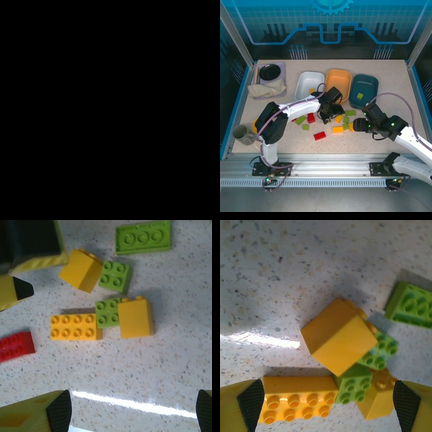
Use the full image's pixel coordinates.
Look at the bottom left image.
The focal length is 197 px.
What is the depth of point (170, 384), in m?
0.223
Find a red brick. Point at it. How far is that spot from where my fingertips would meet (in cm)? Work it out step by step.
Where the fingertips would meet: at (133, 400), depth ≈ 9.3 cm
Red brick: at (10, 348), depth ≈ 26.5 cm
Ahead = object depth - fingertip depth = 26.5 - 9.3 = 17.2 cm
Right of the fingertips ≈ -16.6 cm
Down from the fingertips ≈ -0.6 cm
Straight-line distance = √(ahead² + right² + down²) = √(17.2² + (-16.6)² + (-0.6)²) = 23.9 cm
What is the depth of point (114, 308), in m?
0.222
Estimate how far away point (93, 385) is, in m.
0.250
